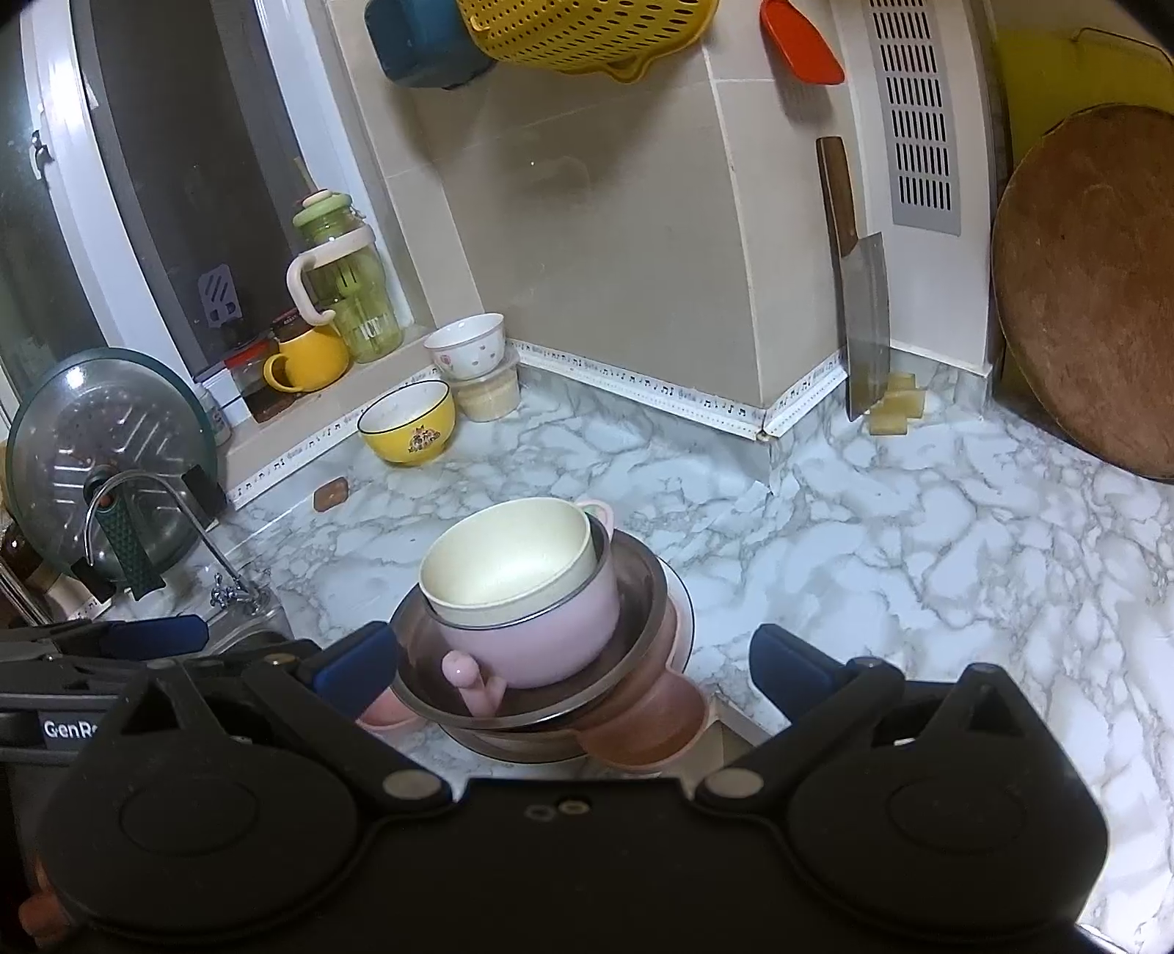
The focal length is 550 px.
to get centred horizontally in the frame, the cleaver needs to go left.
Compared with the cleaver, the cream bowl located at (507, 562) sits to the left in the photo.
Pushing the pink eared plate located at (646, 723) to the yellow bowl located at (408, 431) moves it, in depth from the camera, farther
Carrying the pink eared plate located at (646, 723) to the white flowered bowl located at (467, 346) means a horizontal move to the left in the frame.
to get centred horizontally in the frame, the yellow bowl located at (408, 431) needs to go right.
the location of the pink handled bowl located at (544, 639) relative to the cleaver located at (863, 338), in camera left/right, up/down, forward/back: 32cm left, 25cm down and 21cm back
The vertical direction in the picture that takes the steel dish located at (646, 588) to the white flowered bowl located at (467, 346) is up.
